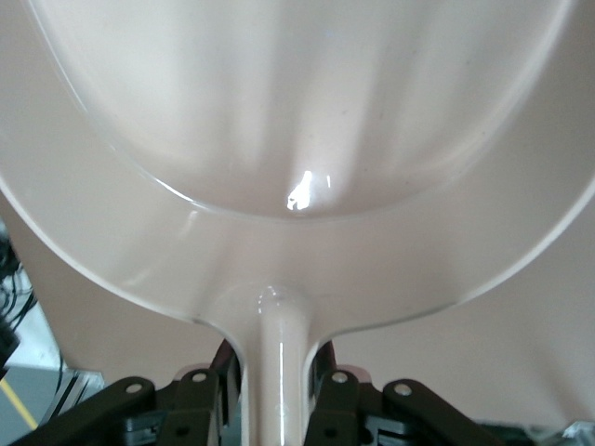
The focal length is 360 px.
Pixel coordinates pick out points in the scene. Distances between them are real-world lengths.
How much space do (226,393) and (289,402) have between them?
0.075ft

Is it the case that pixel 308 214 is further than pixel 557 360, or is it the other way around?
pixel 557 360

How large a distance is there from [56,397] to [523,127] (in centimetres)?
91.2

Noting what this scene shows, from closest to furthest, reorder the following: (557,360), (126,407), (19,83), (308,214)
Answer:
(126,407) < (19,83) < (308,214) < (557,360)

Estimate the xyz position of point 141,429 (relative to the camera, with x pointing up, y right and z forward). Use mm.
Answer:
(-60, -47, 105)

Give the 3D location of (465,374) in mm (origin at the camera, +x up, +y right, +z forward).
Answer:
(-301, 335, 726)

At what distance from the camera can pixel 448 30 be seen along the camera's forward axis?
0.140 metres

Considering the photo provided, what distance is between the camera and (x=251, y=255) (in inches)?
6.49

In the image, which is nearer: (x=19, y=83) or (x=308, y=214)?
(x=19, y=83)

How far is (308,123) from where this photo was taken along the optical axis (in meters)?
0.162

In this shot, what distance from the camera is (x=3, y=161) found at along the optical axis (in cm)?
11.7

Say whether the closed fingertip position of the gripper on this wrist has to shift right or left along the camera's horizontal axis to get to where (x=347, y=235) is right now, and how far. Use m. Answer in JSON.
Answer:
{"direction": "right", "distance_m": 0.033}

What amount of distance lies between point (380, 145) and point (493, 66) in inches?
2.11

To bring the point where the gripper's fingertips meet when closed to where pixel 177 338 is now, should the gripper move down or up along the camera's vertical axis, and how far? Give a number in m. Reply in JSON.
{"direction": "down", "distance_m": 0.148}

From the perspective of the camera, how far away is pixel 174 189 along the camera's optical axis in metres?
0.174

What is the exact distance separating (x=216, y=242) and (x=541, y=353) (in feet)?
2.438

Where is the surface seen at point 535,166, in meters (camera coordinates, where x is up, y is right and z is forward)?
(0.025, 0.097, 0.147)

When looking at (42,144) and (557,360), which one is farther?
(557,360)

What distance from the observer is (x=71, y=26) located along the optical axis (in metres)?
0.142

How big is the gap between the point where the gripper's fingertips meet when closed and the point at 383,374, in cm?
64.3

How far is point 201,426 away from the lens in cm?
8.7

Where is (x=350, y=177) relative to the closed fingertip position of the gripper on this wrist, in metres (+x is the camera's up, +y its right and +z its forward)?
(0.086, 0.034, 0.008)

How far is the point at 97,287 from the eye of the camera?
23.52 inches

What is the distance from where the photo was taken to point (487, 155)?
0.524ft

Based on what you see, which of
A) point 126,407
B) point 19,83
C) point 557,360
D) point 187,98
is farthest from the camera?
point 557,360

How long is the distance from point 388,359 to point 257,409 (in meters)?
0.632

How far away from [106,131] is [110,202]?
0.035 metres
